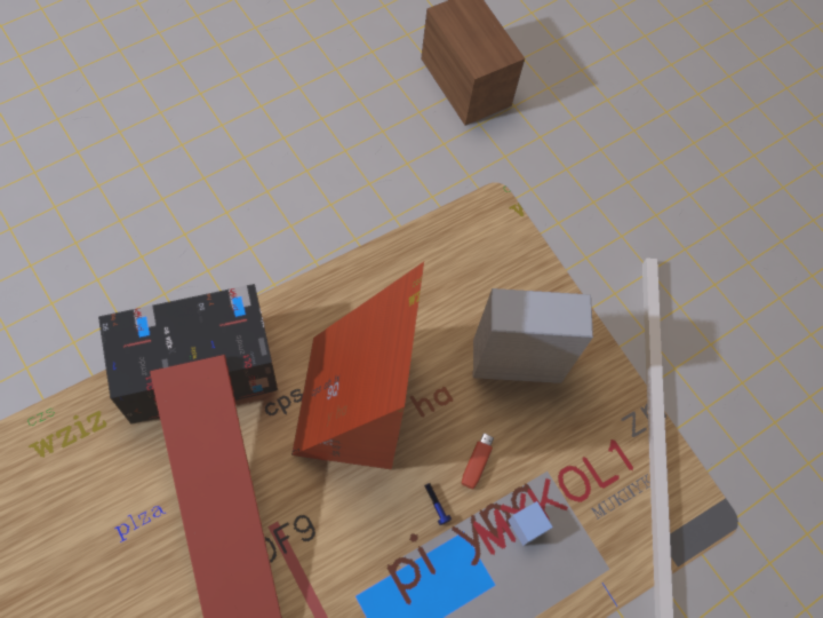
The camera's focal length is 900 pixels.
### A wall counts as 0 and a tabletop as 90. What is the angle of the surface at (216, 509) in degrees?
70 deg

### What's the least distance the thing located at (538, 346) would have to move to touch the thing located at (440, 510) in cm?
8.2 centimetres

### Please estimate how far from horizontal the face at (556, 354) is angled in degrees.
90 deg

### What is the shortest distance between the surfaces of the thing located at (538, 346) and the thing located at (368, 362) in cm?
4.7 centimetres

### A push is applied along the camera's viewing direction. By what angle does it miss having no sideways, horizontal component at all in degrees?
23 deg

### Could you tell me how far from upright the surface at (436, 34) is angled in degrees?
1 deg

